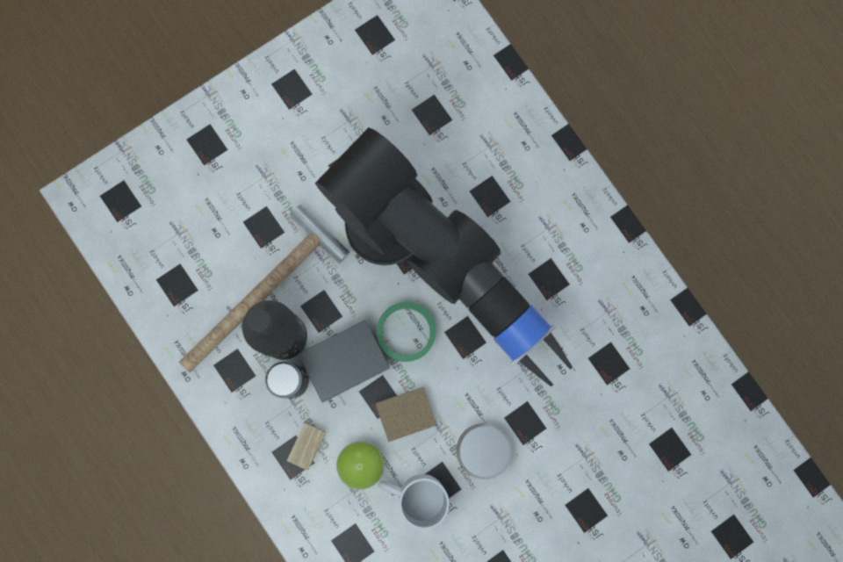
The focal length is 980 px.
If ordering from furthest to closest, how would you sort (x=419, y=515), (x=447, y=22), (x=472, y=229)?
1. (x=447, y=22)
2. (x=419, y=515)
3. (x=472, y=229)

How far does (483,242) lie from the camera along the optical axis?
143.0 centimetres

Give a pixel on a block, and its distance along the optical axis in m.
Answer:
(306, 446), 1.517 m

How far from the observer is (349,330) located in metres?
1.52

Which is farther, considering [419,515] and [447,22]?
[447,22]

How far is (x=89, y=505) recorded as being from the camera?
95.70 inches

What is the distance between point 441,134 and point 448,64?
12.0 centimetres

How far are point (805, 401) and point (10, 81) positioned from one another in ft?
7.27

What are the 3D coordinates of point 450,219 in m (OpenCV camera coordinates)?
(0.043, -0.090, 1.450)

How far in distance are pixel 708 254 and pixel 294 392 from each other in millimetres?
1486

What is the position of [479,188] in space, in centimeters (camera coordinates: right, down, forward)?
(9.4, -15.1, 160.3)

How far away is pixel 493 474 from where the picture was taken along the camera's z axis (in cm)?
151.2

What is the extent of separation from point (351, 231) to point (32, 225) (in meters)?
1.31

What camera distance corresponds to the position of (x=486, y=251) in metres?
1.44

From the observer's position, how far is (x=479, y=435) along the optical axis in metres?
1.52

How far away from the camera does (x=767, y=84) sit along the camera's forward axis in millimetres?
2620

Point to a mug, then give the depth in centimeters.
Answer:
(421, 500), 153.4 centimeters

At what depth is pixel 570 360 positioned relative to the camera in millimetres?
1573

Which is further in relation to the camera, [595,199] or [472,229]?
[595,199]
